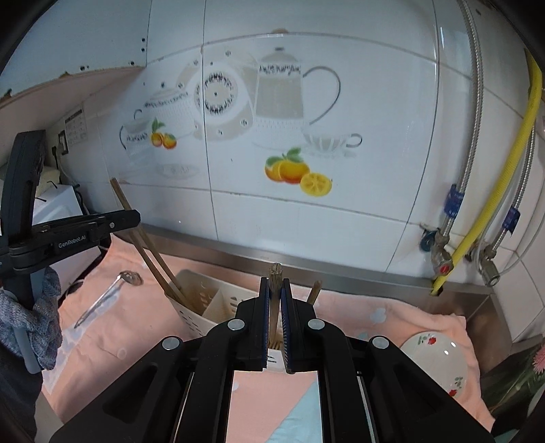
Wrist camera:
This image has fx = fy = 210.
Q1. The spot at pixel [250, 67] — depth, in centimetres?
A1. About 21.7 centimetres

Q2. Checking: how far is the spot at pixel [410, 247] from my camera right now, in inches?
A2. About 11.9 inches

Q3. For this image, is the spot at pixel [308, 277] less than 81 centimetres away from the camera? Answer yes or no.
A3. Yes

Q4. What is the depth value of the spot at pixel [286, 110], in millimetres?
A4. About 244 millimetres

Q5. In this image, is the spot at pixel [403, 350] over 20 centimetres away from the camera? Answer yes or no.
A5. Yes

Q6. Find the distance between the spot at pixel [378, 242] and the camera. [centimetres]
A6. About 31.6 centimetres

